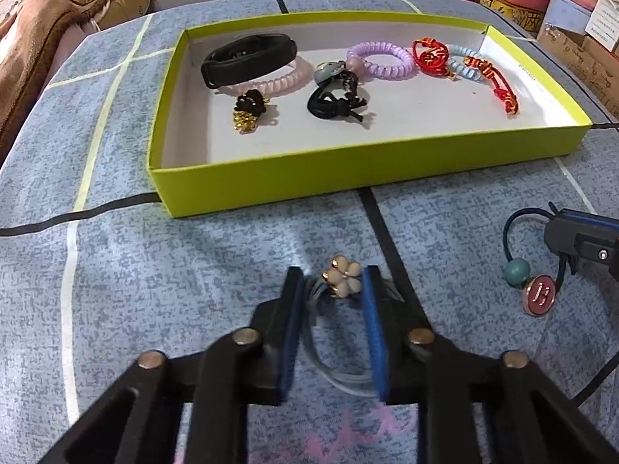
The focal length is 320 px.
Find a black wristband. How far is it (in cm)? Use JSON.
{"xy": [252, 56], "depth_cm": 17.7}
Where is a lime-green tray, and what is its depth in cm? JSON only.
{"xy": [221, 186], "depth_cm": 12.5}
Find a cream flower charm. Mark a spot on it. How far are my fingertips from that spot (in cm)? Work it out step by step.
Where the fingertips would meet: pixel (330, 277), depth ≈ 13.1 cm
Cream flower charm: pixel (343, 273), depth ≈ 11.7 cm
Ahead = object depth - fingertip depth = 11.7 - 13.1 = -1.4 cm
Right of the fingertips ≈ 0.5 cm
Down from the fingertips ≈ -0.5 cm
Total distance = sqrt(ahead^2 + right^2 + down^2) = sqrt((-1.4)^2 + 0.5^2 + (-0.5)^2) = 1.6 cm
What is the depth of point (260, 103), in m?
0.170
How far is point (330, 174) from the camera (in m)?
0.137
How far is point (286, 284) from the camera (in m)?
0.104
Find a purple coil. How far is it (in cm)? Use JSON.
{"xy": [402, 56], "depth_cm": 22.7}
